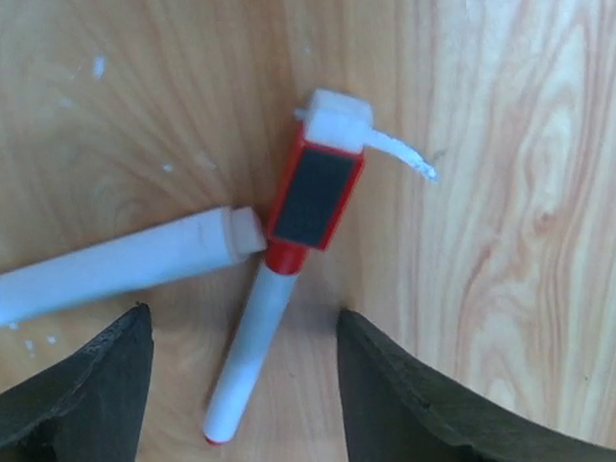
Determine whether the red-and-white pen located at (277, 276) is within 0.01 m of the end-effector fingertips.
no
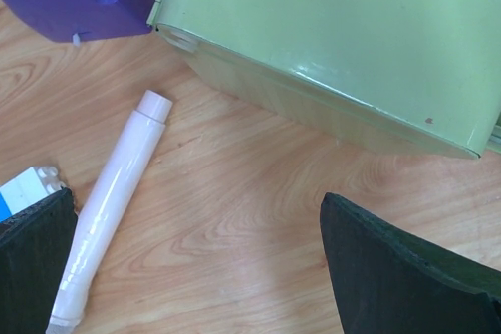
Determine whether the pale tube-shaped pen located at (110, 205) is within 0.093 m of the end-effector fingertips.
no
